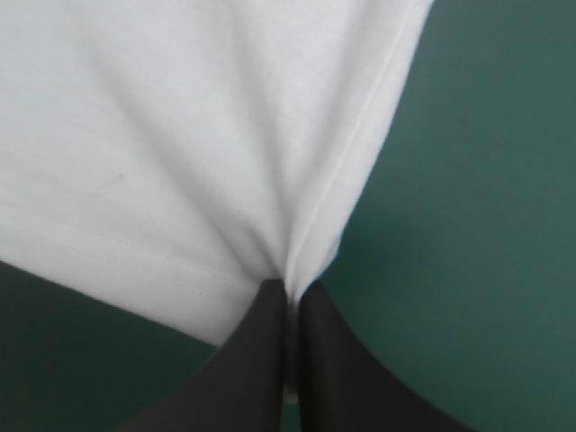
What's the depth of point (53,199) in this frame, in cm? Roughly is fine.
19

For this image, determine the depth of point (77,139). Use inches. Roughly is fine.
8

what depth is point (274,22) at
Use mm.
190

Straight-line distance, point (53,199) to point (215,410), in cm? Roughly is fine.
16

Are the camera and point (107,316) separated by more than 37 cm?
No.

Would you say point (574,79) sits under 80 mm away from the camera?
No.

